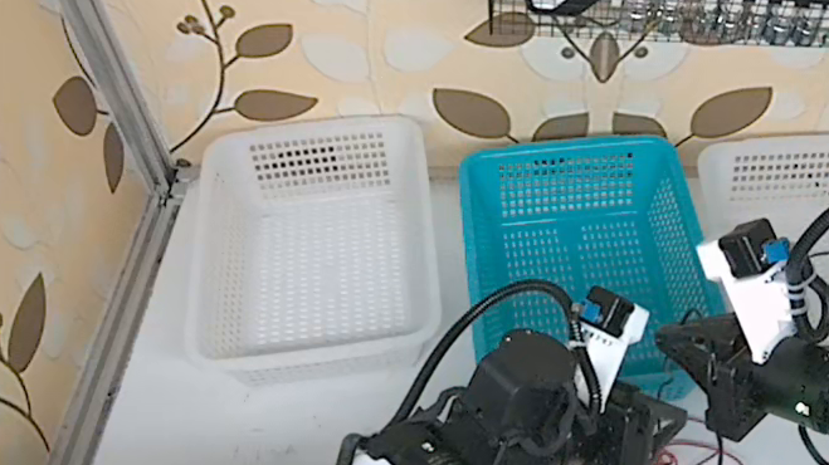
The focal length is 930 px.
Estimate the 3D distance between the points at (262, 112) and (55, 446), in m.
0.469
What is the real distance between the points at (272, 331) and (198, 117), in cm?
32.8
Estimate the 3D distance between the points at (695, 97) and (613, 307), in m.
0.543
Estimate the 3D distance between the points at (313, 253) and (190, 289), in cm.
18.8
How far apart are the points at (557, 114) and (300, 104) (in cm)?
32.9
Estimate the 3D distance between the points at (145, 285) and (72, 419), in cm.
17.9
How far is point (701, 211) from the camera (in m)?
1.043
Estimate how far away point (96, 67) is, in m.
1.112
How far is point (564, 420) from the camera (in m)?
0.639
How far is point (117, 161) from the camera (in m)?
1.201
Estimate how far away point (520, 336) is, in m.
0.642
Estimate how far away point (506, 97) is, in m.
1.173
